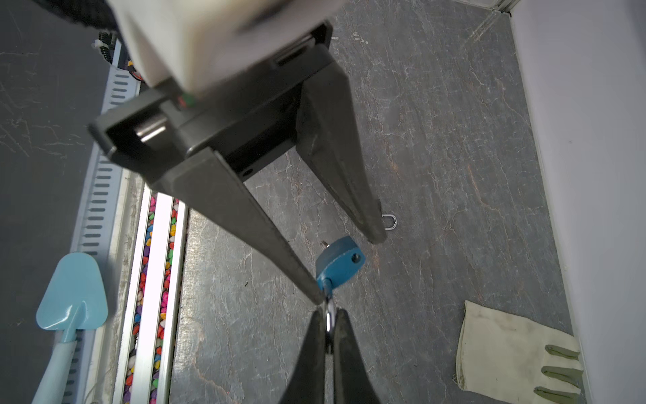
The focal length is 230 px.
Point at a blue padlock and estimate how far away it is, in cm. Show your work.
Pixel: (339, 261)
Edge pixels: (317, 282), (357, 246)
Apparent span = sqrt((357 - 317)**2 + (282 - 246)**2) = 54 px
Actual span ~ 2.4 cm
Distance from the camera = focal length * actual span / apparent span = 230 * 2.4 / 54 = 10.2 cm
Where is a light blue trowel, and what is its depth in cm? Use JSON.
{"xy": [72, 307], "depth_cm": 27.9}
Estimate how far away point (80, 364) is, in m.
0.278
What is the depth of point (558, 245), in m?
0.480
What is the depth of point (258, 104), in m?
0.089
